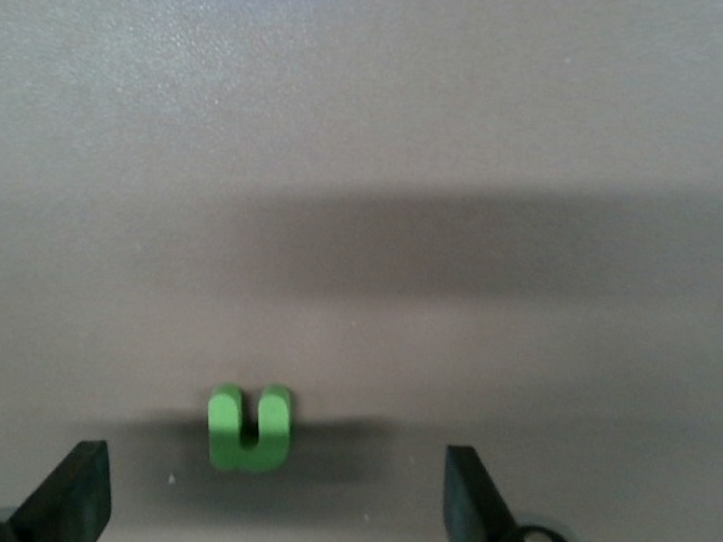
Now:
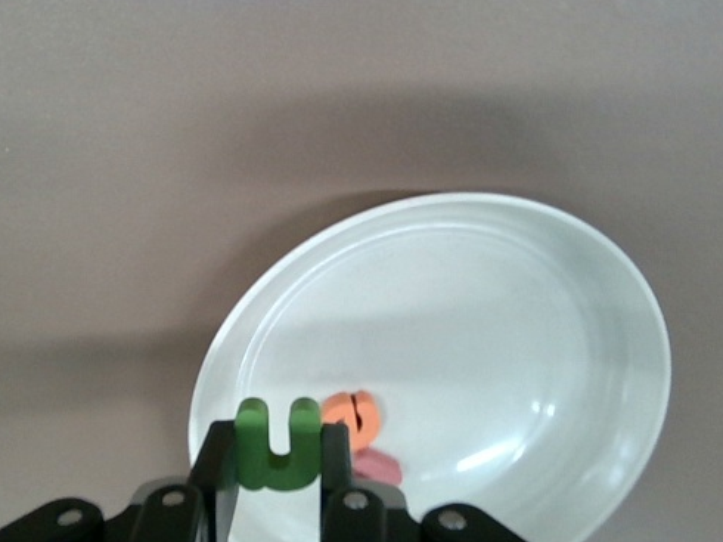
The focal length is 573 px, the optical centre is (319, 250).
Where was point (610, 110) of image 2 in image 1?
out of view
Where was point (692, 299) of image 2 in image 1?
out of view
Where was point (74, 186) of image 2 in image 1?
out of view
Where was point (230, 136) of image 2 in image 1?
out of view
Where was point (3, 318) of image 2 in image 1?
out of view
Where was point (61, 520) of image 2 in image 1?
on the gripper
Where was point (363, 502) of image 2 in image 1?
on the gripper
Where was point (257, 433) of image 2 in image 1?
moved
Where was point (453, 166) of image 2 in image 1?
out of view
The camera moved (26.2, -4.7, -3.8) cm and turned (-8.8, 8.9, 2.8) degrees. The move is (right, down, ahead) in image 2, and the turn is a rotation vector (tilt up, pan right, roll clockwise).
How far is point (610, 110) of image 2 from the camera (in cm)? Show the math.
Same point in image 1: out of view, so can't triangulate
Depth ~ 22.1 cm
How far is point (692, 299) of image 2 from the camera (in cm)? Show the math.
Same point in image 1: out of view, so can't triangulate
Depth ~ 25.4 cm
